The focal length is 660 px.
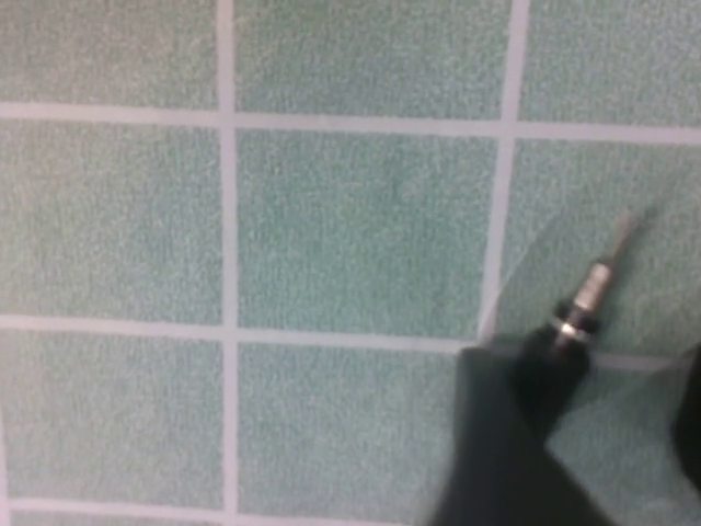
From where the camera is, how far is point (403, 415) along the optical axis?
115 mm

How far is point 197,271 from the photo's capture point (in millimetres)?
115

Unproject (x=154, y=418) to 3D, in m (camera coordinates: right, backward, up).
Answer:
(-0.034, -0.122, -0.027)

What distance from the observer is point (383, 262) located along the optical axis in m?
0.111

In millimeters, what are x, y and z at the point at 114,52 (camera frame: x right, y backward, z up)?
(-37, -110, 36)

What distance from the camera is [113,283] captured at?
0.386 feet

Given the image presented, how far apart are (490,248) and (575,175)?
0.017 m

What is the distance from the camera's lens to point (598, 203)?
0.344ft

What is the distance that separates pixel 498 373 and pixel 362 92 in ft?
0.165

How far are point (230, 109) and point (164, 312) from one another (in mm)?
38

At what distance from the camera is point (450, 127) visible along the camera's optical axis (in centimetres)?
10.5

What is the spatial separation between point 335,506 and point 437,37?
8.3cm

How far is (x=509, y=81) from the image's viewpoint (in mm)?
103

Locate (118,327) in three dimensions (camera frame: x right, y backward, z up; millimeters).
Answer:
(-40, -119, -10)

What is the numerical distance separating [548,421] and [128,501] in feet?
0.261

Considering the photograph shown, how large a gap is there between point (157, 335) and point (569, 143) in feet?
0.253

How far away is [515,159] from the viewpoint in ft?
0.345

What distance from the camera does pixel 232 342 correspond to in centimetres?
11.7
